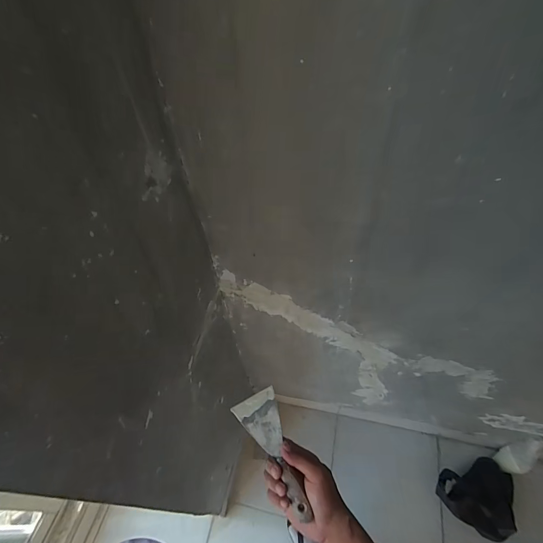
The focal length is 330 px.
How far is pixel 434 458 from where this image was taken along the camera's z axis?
132.4 cm

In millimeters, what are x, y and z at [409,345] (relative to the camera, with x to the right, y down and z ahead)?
(338, 181, 799)

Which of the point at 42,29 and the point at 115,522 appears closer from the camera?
the point at 42,29

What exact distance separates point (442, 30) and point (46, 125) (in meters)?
0.364

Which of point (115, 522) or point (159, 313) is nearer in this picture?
point (159, 313)

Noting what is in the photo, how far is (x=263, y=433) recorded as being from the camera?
48.1cm

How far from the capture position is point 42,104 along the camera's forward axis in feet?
0.855

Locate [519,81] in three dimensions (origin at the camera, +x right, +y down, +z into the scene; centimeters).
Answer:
(25.0, -19.2, 32.9)

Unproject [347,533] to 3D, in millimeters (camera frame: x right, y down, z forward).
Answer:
(96, 331, 412)

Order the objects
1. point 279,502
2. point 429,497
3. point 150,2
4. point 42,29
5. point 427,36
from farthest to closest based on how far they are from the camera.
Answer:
point 429,497
point 279,502
point 150,2
point 427,36
point 42,29

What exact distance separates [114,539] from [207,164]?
1.345 meters

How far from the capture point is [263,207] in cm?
51.8

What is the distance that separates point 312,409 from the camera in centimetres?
136.6

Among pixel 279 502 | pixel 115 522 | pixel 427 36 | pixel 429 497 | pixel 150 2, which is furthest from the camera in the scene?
pixel 429 497

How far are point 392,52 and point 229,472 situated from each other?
1.270 meters

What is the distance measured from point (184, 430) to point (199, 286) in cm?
30.9

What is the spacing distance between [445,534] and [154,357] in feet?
4.429

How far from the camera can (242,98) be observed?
39.9 cm

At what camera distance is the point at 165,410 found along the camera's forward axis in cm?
57.0

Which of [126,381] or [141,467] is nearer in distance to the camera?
[126,381]

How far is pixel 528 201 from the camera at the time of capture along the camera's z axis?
1.508 ft

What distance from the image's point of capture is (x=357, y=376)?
1.012m

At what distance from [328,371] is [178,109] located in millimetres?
846
